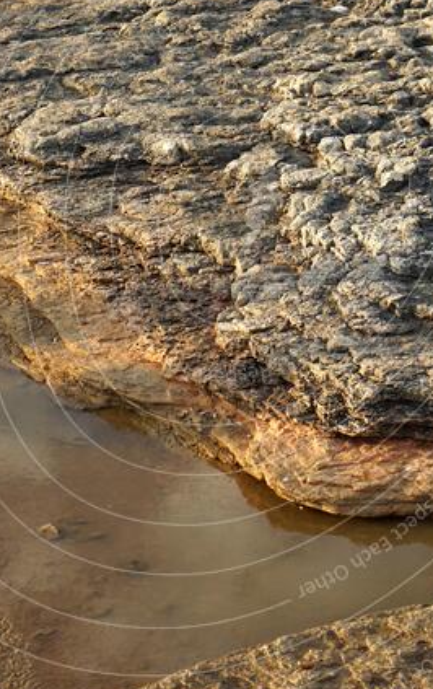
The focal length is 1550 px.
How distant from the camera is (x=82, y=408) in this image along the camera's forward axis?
27.7 ft

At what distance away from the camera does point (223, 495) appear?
782 centimetres

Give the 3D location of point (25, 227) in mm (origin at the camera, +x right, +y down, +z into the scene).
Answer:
(-1155, -709, 9363)

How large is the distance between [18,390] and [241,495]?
1556 mm

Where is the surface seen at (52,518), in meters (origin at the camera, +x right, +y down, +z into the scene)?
(-0.81, 0.86, 7.74)

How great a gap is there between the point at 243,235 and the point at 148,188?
2.77 feet

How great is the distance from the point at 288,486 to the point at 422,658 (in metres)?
1.43

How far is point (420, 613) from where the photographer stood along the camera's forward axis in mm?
6733

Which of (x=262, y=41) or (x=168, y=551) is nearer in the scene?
(x=168, y=551)

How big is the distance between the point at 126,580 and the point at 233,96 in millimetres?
3605

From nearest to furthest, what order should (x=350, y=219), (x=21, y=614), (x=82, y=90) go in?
1. (x=21, y=614)
2. (x=350, y=219)
3. (x=82, y=90)

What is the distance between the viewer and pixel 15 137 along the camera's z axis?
9723mm

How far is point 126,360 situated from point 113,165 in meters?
1.49

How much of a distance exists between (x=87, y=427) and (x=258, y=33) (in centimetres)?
329

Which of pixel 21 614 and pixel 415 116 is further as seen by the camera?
pixel 415 116

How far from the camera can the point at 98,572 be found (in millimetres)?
7376

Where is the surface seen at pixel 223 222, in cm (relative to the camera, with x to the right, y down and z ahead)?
(4, -69, 878)

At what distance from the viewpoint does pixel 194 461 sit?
8036 mm

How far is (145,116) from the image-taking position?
9591mm

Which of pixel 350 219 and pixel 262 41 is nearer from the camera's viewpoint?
pixel 350 219

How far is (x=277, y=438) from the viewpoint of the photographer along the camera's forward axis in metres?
7.88

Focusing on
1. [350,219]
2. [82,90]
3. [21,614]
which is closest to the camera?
[21,614]

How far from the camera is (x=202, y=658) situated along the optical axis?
684 centimetres
